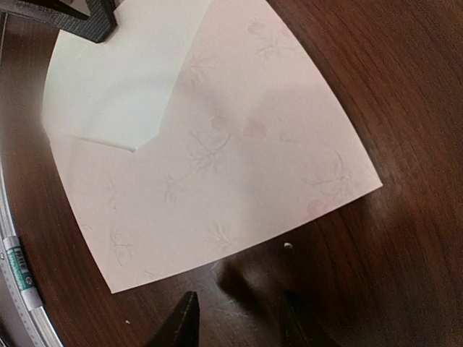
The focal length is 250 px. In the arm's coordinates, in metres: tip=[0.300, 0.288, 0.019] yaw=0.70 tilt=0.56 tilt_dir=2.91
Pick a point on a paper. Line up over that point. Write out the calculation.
Paper: at (256, 153)
Where the gripper would land: (245, 294)
Gap right in the image ≈ 0.005 m
Gap up in the image ≈ 0.062 m
Image right, in the arm's axes = (cos(yaw), sin(yaw)) = (cos(0.70), sin(0.70)) = (0.765, 0.644)
Image up, in the arm's axes = (-sin(yaw), cos(yaw)) = (-0.644, 0.765)
Move = gap right * image right + gap up * image up = 0.005 * (0.765, 0.644) + 0.062 * (-0.644, 0.765) = (-0.036, 0.051) m
Goal = tip + move = (0.300, 0.288) + (-0.036, 0.051) = (0.264, 0.339) m
Distance to move = sqrt((-0.036)^2 + 0.051^2) = 0.062 m
Lined up already (within 0.02 m)? 0.062 >= 0.02, so no
